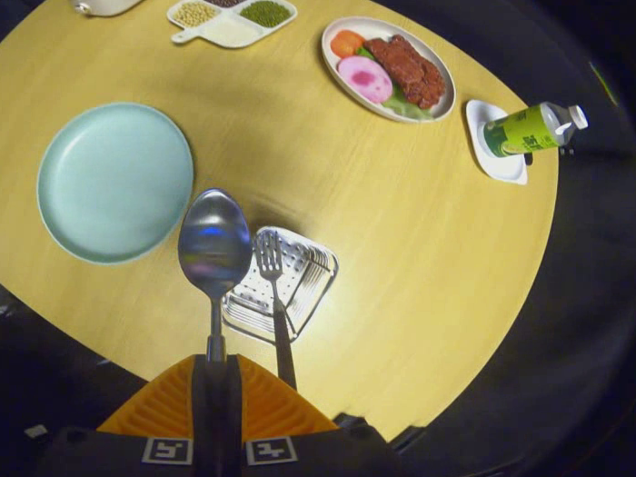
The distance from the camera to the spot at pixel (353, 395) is 36.0 cm.
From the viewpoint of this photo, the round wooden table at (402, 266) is 36.4 cm away.
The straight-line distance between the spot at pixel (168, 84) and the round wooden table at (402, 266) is 39.4 cm.
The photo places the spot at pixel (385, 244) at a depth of 35.8 cm.
